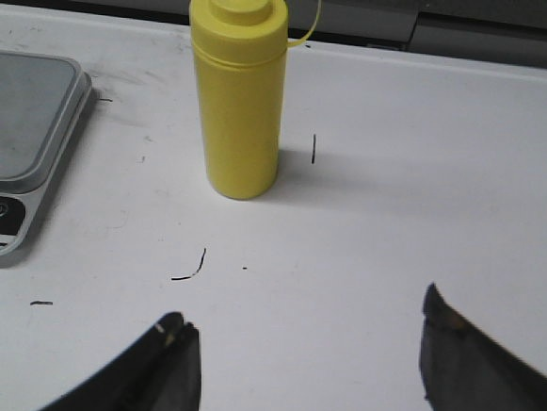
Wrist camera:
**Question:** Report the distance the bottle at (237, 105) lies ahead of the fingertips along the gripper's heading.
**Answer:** 21.7 centimetres

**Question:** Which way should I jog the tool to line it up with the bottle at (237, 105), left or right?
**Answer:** left

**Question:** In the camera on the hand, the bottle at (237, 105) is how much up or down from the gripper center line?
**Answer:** up: 3.1 centimetres

